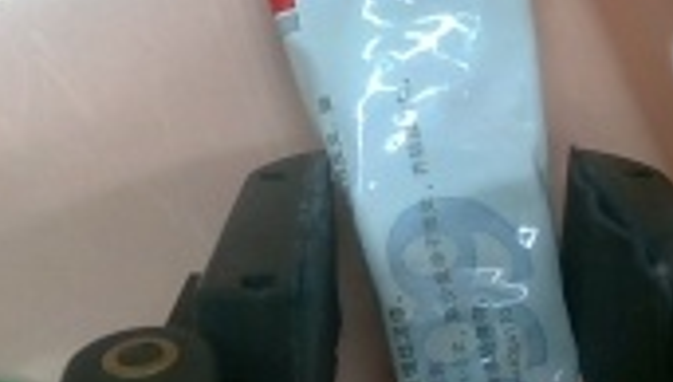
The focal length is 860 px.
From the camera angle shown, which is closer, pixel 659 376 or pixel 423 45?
pixel 659 376

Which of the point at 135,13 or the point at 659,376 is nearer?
the point at 659,376

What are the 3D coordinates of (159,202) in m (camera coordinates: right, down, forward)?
(-0.021, 0.002, 0.107)

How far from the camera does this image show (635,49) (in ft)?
0.32

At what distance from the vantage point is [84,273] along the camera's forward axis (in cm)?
10.7

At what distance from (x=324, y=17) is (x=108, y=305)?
0.146 feet

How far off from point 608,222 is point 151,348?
4.5 cm

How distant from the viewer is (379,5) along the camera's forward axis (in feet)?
0.30

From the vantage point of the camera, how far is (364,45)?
3.63 inches

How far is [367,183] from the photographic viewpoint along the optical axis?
0.09 meters

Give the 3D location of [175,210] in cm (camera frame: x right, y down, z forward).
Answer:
(-2.0, 0.3, 10.7)

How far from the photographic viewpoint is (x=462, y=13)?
9.2cm

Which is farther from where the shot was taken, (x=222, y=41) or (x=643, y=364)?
(x=222, y=41)

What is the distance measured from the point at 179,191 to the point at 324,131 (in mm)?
23

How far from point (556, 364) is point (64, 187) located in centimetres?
6.2

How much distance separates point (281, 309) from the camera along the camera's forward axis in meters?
0.07

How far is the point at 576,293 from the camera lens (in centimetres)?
9.2

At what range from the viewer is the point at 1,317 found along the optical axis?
0.352 ft

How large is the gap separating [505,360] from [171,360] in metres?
0.04

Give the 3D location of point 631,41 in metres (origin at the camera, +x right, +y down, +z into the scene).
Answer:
(0.034, -0.017, 0.099)
